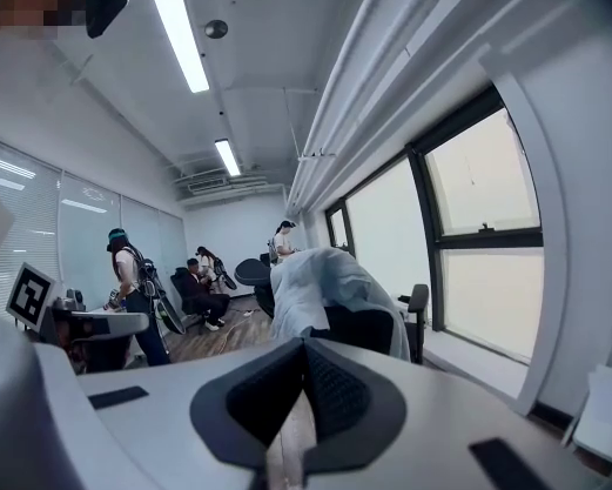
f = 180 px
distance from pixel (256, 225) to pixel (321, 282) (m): 4.39
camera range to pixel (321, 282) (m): 0.35
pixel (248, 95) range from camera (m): 2.05
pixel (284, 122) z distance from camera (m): 2.79
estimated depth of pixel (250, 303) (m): 3.75
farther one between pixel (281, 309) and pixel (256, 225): pixel (256, 225)
